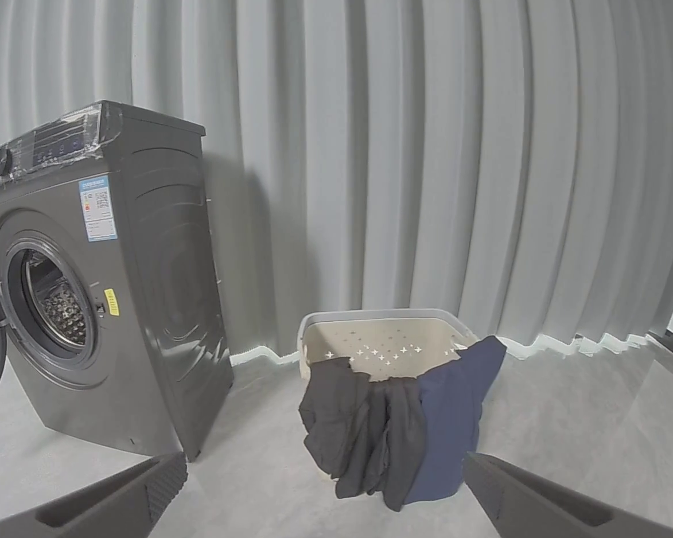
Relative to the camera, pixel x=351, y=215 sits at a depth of 0.981 m.
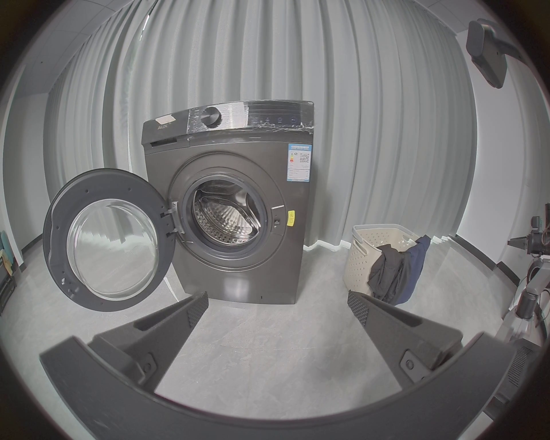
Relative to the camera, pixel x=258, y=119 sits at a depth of 0.365 m.
